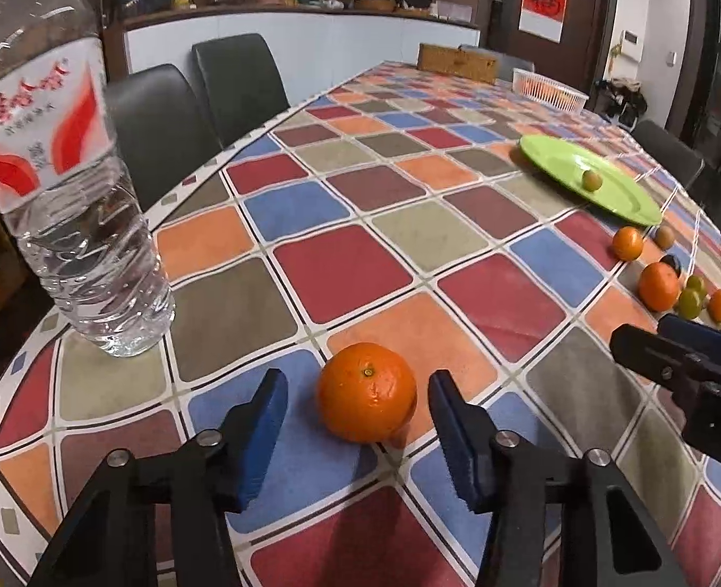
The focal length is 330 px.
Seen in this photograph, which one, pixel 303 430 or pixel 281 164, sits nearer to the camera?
pixel 303 430

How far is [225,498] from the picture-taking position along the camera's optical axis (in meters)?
0.059

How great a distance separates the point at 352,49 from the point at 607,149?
1701mm

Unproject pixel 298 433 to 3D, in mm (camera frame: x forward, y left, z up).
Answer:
(125, 25, -58)

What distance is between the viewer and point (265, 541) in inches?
3.64

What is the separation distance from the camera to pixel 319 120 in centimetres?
39.1

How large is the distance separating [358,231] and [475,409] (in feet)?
0.503

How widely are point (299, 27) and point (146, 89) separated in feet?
3.478

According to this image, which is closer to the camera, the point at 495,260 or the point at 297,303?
the point at 297,303

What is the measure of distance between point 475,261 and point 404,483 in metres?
0.143

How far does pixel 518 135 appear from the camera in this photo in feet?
1.389

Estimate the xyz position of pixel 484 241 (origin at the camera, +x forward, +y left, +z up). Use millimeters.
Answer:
(219, -88, 37)

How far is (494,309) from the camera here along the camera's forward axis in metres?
0.175

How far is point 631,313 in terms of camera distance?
0.179m

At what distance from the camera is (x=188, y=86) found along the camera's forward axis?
0.567 meters

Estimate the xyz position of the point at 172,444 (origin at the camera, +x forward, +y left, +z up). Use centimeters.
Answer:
(11.3, 8.1, -6.5)

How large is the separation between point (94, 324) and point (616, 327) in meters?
0.300

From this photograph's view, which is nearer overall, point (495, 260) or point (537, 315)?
point (537, 315)

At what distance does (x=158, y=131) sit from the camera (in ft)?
1.729

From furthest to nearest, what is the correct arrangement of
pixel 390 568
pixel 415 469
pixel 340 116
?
1. pixel 340 116
2. pixel 415 469
3. pixel 390 568

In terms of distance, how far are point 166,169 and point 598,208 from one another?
74.1 centimetres

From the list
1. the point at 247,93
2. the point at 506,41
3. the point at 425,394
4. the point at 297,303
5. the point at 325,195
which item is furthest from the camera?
the point at 506,41

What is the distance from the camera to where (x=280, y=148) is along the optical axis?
0.318m
